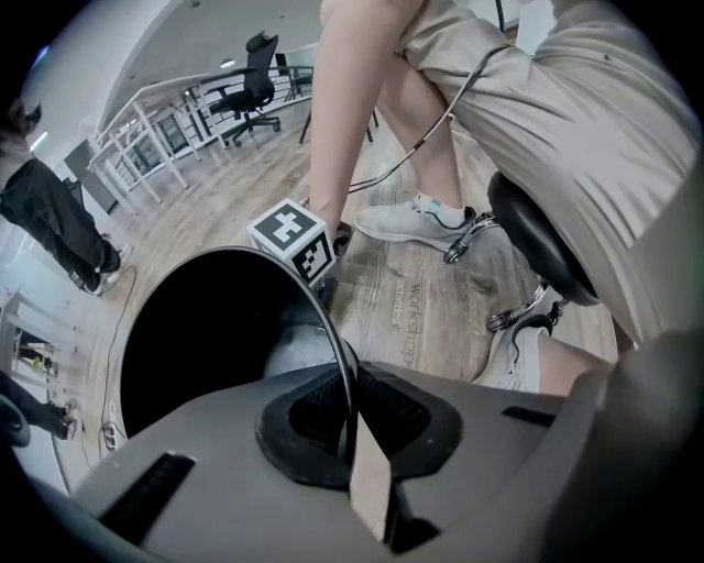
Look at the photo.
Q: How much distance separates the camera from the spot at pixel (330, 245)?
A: 20.4 cm
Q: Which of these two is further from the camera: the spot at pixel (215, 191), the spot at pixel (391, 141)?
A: the spot at pixel (391, 141)
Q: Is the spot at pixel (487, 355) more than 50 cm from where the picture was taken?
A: no
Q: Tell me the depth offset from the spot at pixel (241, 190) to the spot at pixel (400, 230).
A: -23.0 cm
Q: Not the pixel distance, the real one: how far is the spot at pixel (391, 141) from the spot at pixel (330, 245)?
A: 100.2 cm
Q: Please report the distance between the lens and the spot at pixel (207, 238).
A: 49.8 cm
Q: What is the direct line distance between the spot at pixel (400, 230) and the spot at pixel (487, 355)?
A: 35.5 cm
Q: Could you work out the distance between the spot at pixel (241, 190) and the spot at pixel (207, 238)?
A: 29.5 cm
